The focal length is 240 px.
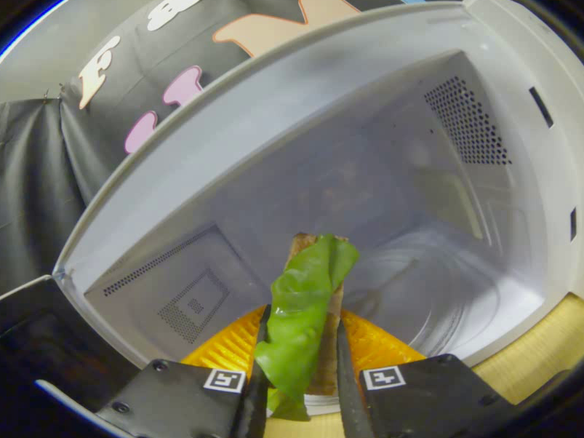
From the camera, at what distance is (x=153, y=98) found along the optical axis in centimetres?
41.9

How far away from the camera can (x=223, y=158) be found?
6.7cm

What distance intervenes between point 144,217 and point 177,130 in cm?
3.9

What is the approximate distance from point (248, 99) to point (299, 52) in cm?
2.3

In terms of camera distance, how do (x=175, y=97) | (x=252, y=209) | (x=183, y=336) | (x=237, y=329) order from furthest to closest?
(x=175, y=97), (x=252, y=209), (x=183, y=336), (x=237, y=329)

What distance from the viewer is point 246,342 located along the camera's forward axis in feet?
0.308

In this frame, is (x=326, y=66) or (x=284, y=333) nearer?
(x=326, y=66)

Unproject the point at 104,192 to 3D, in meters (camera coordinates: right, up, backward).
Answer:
(-0.080, 0.012, -0.074)

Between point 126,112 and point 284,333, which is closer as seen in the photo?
point 284,333

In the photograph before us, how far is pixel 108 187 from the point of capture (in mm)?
74

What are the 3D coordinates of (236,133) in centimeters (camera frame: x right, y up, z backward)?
(-1.7, 2.9, -6.4)

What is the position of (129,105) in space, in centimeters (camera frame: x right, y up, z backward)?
(-44.1, 33.8, -43.5)

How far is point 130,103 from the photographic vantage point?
43.4cm

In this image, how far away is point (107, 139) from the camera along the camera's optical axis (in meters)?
0.473

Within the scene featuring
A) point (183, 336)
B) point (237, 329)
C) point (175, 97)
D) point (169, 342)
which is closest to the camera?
point (237, 329)

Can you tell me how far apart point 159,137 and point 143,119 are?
54.7cm

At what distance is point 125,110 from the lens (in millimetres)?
441

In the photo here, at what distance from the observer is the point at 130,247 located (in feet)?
0.270

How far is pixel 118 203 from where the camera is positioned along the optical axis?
0.249ft

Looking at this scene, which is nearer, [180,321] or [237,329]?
[237,329]

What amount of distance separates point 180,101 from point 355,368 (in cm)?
56.0

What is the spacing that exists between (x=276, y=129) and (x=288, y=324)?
0.087m

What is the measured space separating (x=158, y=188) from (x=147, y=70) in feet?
2.114
